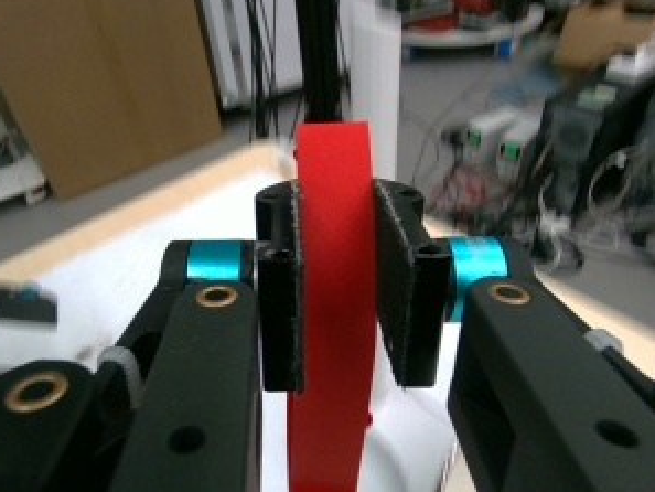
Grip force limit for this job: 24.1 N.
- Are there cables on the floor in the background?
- Yes, there are tangled cables on the floor in the background.
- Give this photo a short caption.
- Gripper holding a red strip
- What distance separates the point seen at (331, 316) from the spot at (87, 124)?
- roughly 1.98 meters
- Q: distance between the spot at (415, 146) and the spot at (521, 221)?
- roughly 0.59 meters
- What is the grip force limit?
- The grip force limit is 24.1 N.
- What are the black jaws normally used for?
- Gripping and holding objects
- Report the depth difference of the spot at (87, 124) with respect to the point seen at (331, 316).
- roughly 1.68 meters
- Please report the distance between the lens and the spot at (554, 212).
- roughly 1.55 meters
